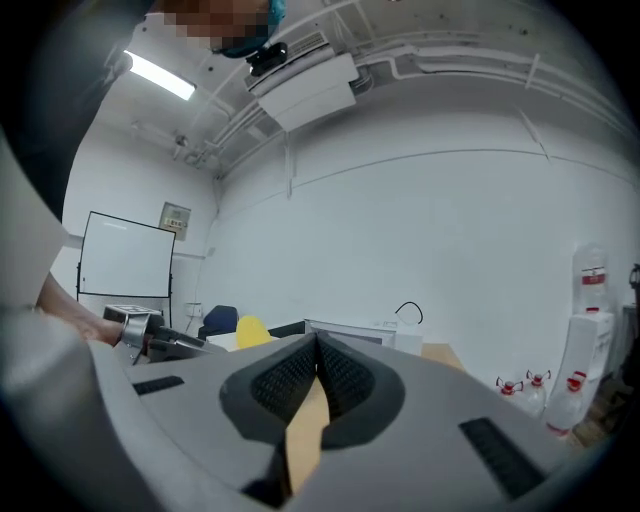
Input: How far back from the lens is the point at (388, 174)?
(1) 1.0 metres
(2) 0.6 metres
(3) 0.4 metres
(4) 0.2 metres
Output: (1) 1.0 metres
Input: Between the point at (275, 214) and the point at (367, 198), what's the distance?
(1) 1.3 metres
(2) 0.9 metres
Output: (2) 0.9 metres
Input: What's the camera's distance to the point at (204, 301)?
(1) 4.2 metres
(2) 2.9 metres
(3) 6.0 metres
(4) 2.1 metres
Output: (4) 2.1 metres
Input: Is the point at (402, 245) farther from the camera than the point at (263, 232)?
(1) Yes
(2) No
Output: (2) No
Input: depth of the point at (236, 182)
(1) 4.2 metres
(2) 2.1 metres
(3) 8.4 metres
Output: (2) 2.1 metres
